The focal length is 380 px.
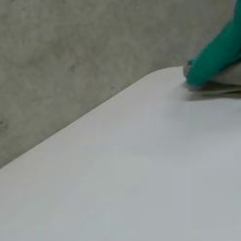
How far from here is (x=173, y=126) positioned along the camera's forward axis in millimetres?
605

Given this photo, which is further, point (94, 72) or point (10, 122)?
point (94, 72)

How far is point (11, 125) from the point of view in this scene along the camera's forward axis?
74.5cm

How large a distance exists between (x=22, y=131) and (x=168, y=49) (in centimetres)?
47.8

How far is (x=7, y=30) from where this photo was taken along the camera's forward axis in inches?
28.71

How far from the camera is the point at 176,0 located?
41.42 inches

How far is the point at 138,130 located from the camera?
64.9cm

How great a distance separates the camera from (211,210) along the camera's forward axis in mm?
386

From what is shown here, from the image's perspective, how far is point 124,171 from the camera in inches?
20.65

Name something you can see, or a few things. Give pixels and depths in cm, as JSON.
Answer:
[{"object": "white table", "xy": [120, 216], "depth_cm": 43.1}]

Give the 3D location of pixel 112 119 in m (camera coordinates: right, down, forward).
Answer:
(-0.016, -0.003, 0.748)

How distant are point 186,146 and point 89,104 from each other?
382 millimetres

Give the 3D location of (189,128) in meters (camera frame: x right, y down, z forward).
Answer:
(0.103, 0.011, 0.577)

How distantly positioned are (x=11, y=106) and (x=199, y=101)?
36.1 cm

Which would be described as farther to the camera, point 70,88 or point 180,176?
point 70,88

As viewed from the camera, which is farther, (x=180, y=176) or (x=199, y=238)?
(x=180, y=176)

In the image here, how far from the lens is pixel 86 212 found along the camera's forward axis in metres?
0.465

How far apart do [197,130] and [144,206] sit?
0.569 feet
